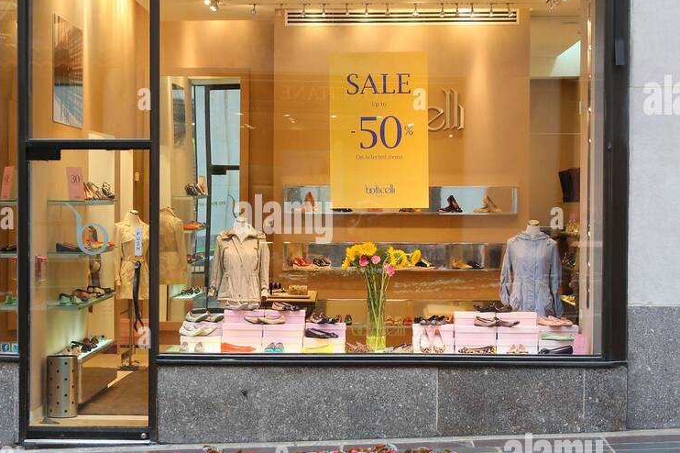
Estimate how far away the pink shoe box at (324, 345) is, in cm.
1003.1
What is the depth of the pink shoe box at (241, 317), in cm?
1018.0
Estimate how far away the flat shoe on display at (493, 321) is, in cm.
1007.4
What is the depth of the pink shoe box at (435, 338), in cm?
1005.5
